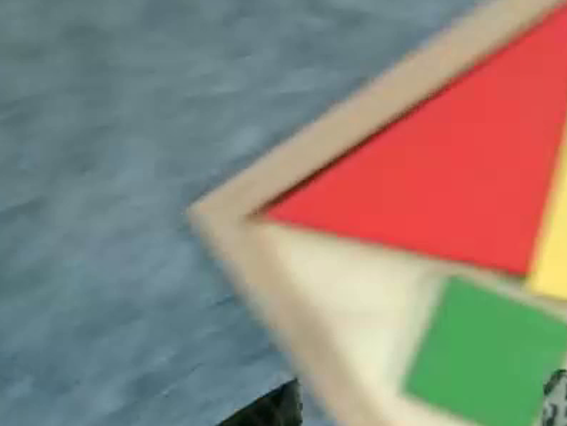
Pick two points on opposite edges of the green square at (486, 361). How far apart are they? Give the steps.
Physical size ≈ 3.4 cm
Opposite edges: (462, 417), (515, 298)
Size in the image = √((515 − 462)² + (417 − 298)²) = 130 px
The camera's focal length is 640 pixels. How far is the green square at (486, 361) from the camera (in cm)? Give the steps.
Distance = focal length × physical size / size in the image = 640 × 3.4 / 130 = 16.7 cm
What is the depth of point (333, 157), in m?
0.159
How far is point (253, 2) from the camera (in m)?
0.159
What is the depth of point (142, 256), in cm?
17.8
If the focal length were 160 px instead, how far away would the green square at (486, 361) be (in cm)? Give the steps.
Distance = focal length × physical size / size in the image = 160 × 3.4 / 130 = 4.2 cm
